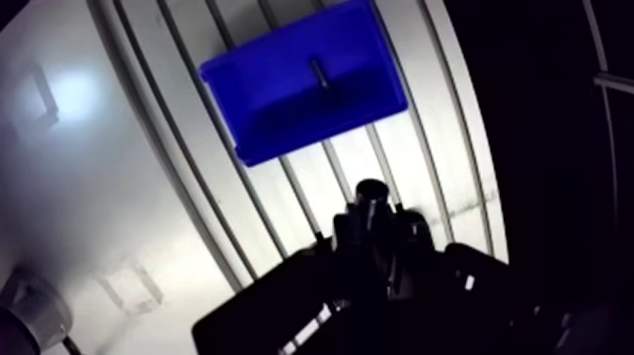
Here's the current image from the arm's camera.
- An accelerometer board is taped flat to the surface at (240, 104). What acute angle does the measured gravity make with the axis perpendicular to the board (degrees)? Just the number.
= 59
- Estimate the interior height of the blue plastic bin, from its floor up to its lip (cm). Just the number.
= 6.9
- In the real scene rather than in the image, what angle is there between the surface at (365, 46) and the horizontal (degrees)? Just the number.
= 3
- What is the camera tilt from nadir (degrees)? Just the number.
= 21
